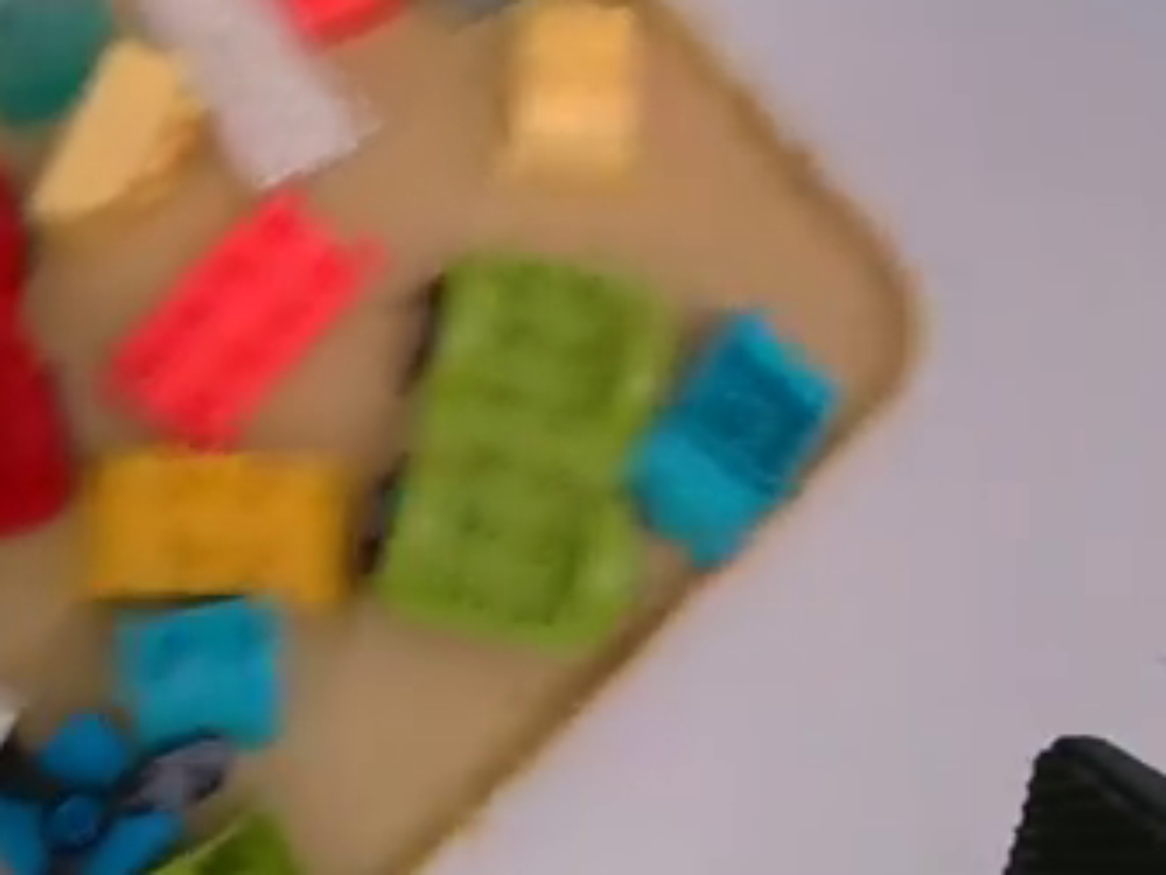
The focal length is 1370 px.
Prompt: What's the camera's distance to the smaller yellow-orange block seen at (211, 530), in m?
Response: 0.310 m

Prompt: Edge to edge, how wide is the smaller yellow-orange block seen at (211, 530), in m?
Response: 0.032 m

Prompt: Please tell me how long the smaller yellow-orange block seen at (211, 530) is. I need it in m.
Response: 0.061 m

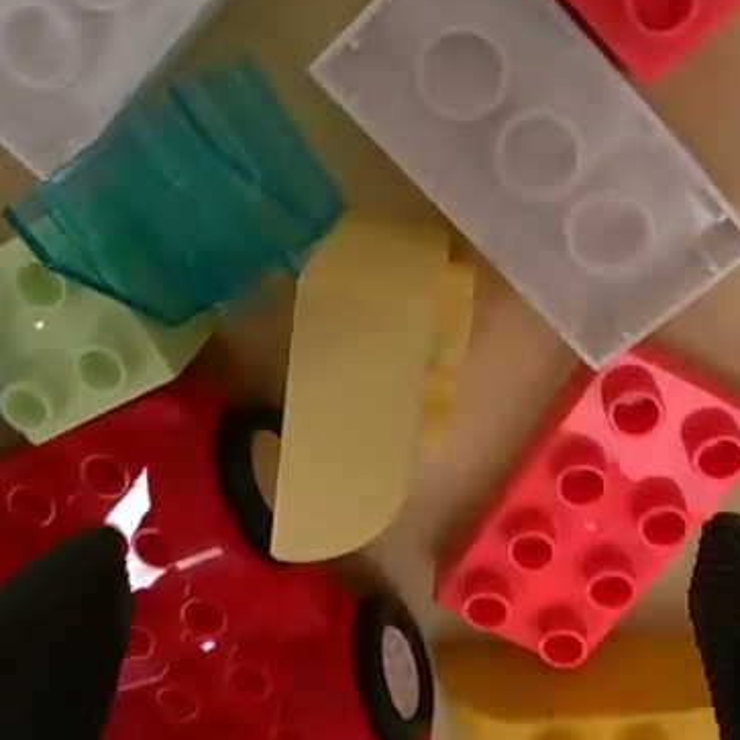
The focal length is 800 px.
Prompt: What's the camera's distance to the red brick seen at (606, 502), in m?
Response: 0.139 m

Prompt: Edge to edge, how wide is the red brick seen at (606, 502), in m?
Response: 0.032 m

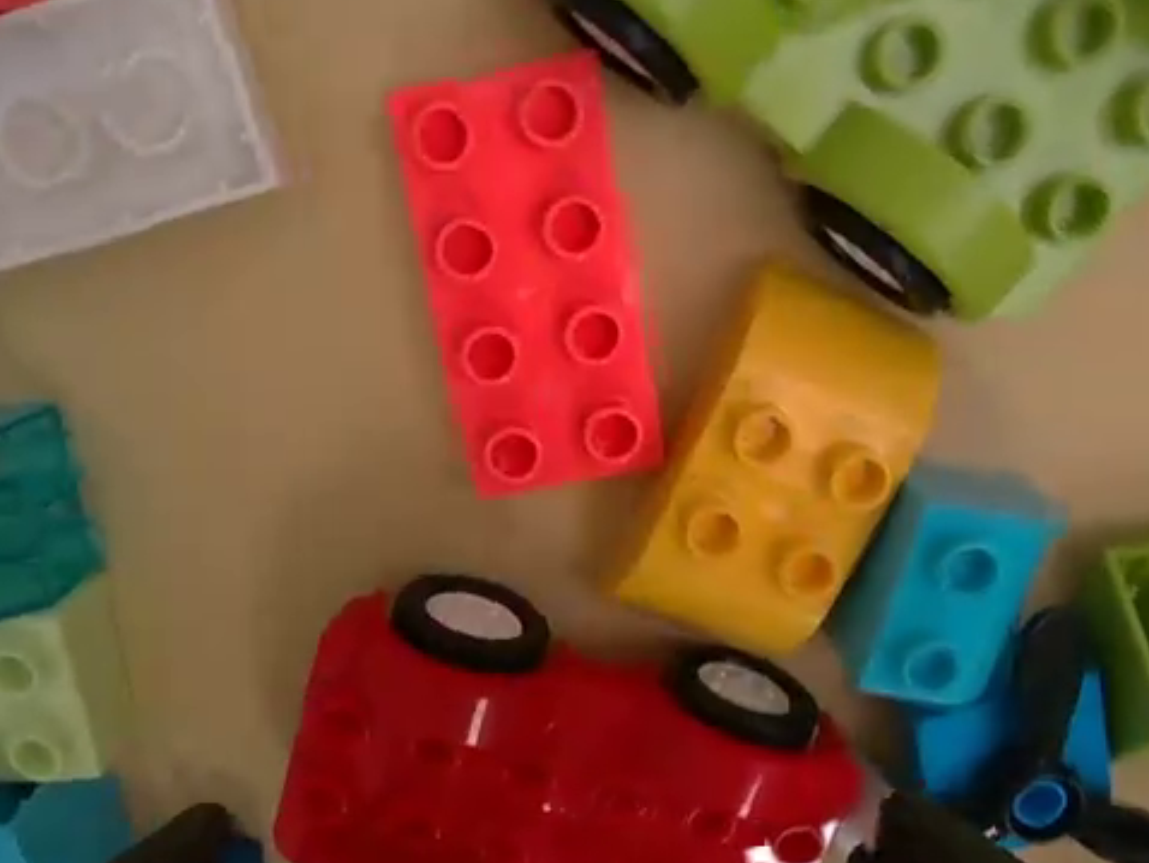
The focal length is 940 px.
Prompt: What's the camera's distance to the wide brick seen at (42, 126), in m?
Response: 0.137 m

